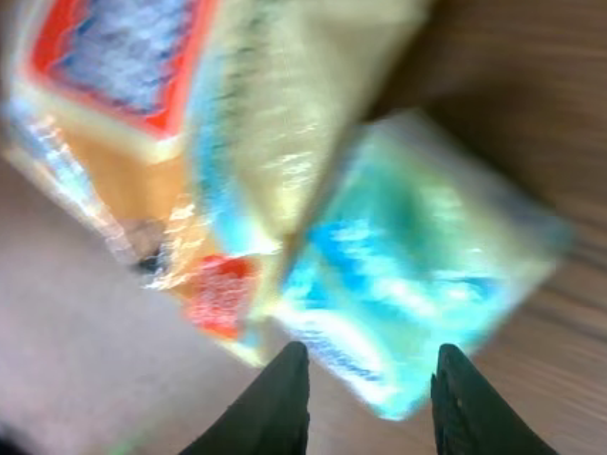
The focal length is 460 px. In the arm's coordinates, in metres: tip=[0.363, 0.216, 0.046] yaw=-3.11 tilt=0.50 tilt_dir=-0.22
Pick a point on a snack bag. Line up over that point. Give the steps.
Snack bag: pixel (435, 246)
Spot straight below the gripper: (418, 307)
Offset right in the image ≈ 0.004 m
Offset up in the image ≈ 0.017 m
Image right, in the arm's axes = (cos(yaw), sin(yaw)) = (cos(-3.11), sin(-3.11)) = (-1.000, -0.032)
Image up, in the arm's axes = (-sin(yaw), cos(yaw)) = (0.032, -1.000)
Move = offset right * image right + offset up * image up = 0.004 * (-1.000, -0.032) + 0.017 * (0.032, -1.000) = (-0.003, -0.017) m
New position = tip + move = (0.363, 0.216) + (-0.003, -0.017) = (0.360, 0.199) m
Distance to move = sqrt((-0.003)^2 + (-0.017)^2) = 0.017 m
Lined up already (within 0.02 m)? 0.017 < 0.02, so yes
